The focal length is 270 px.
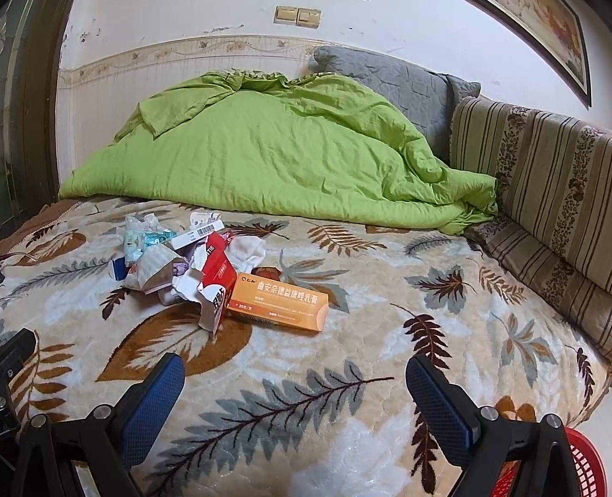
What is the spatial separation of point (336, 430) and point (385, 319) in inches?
6.75

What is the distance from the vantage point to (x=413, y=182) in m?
0.70

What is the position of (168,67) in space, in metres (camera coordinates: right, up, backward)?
(-0.521, 0.738, -0.768)

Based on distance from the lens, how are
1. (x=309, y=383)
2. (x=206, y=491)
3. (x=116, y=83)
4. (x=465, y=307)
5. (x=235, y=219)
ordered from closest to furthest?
1. (x=206, y=491)
2. (x=309, y=383)
3. (x=465, y=307)
4. (x=235, y=219)
5. (x=116, y=83)

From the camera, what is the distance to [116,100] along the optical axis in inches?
30.65

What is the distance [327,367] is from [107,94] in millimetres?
1271

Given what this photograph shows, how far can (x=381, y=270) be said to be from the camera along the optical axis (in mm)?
431

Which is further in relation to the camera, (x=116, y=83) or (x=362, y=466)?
(x=116, y=83)

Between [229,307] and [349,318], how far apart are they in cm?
14.3

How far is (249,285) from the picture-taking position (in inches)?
11.27

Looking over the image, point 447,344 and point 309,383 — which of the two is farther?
point 447,344

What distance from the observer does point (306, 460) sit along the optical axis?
0.15 metres

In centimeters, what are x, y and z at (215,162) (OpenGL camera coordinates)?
(-21.6, 21.6, -60.4)

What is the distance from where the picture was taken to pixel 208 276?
25.0 centimetres

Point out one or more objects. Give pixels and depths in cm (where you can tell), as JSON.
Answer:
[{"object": "bed", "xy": [453, 308], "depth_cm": 35.5}, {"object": "red basket", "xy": [583, 477]}, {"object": "torn red-and-white box", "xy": [216, 282], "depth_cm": 25.6}]

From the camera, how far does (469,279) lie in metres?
0.44

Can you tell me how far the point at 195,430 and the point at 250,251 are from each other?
9.34 inches

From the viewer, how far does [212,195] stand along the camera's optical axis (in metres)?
0.59
